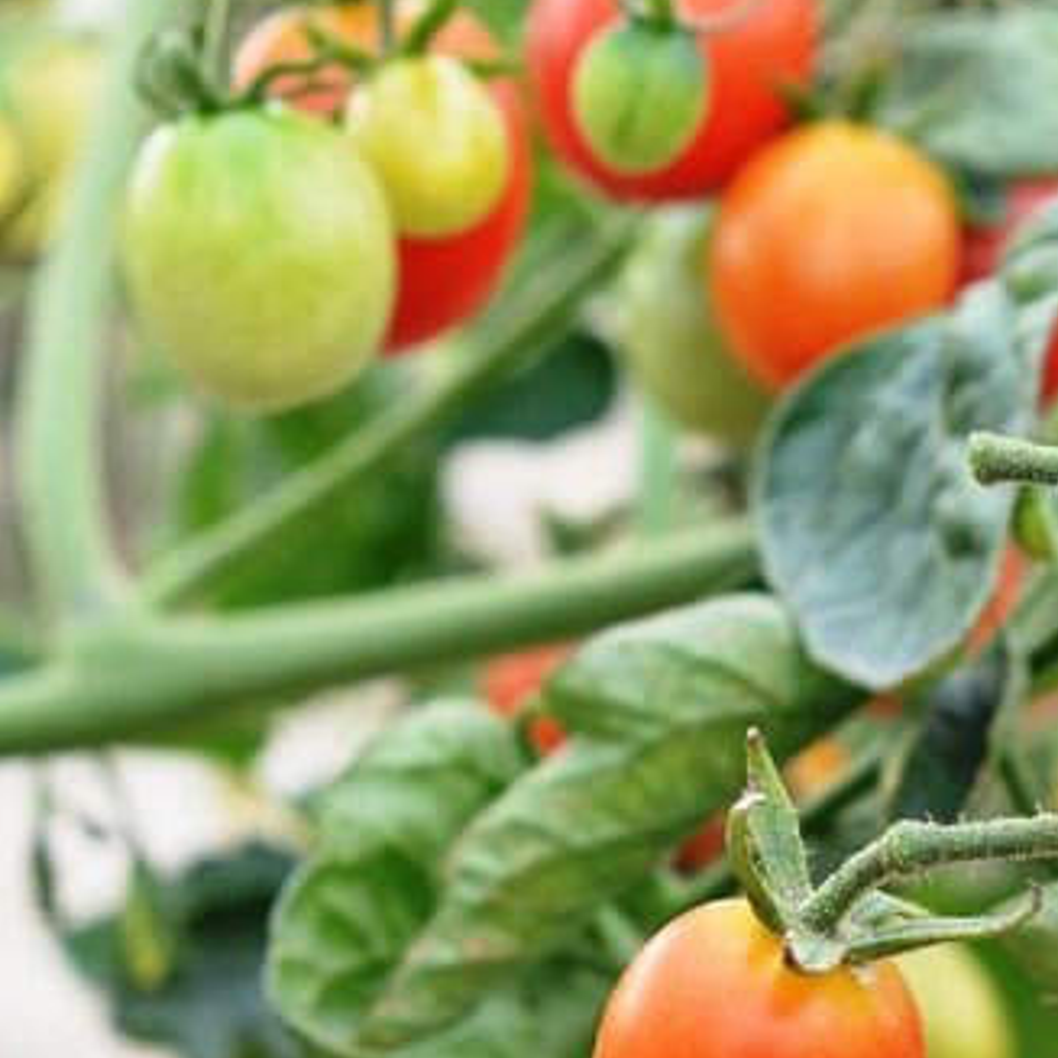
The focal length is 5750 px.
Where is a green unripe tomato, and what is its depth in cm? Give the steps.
Pixel: (260, 253)
Edge pixels: (208, 121), (312, 396)
Apparent size = √((312 − 208)² + (396 − 121)²) = 294 px
Real size ≈ 3.4 cm
Depth = focal length × real size / apparent size = 5750 × 3.4 / 294 = 66.5 cm
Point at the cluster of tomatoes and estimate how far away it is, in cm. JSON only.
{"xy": [648, 37], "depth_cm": 68.6}
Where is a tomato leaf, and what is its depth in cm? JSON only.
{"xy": [907, 461], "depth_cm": 65.9}
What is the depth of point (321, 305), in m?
0.674
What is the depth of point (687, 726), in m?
0.655
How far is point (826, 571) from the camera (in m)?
0.655
